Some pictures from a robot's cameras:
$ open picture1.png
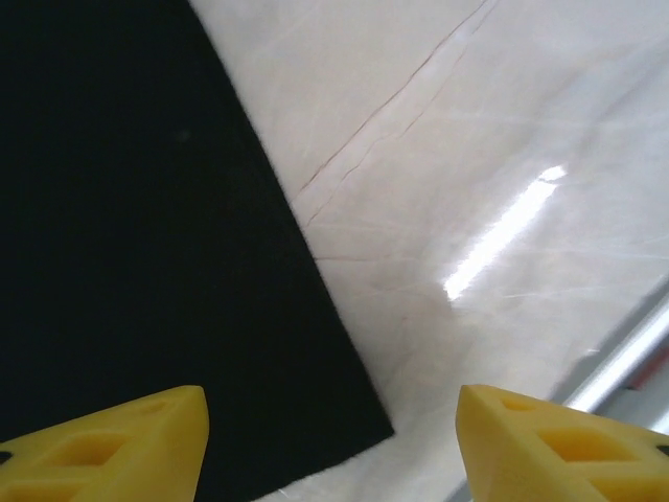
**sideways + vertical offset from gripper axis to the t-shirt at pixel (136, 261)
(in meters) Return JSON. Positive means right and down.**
{"right_m": -0.051, "down_m": -0.023}

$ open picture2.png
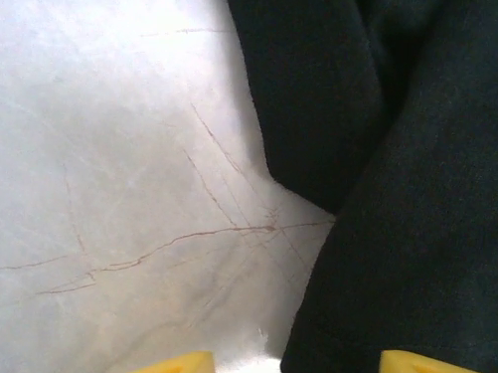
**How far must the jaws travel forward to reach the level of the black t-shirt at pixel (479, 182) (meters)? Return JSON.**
{"value_m": 0.011}

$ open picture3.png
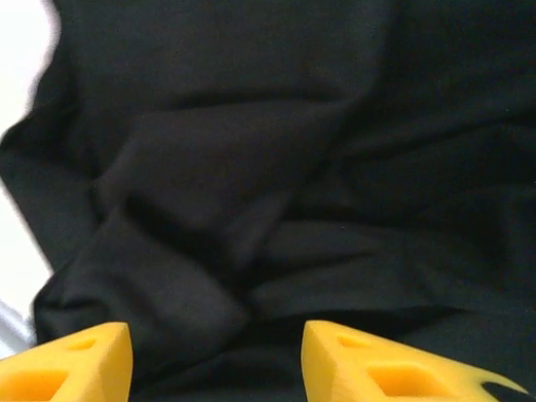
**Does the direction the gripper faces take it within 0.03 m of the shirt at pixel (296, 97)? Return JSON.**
{"value": false}

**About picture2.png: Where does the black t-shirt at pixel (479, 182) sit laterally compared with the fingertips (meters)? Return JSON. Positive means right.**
{"right_m": 0.039}

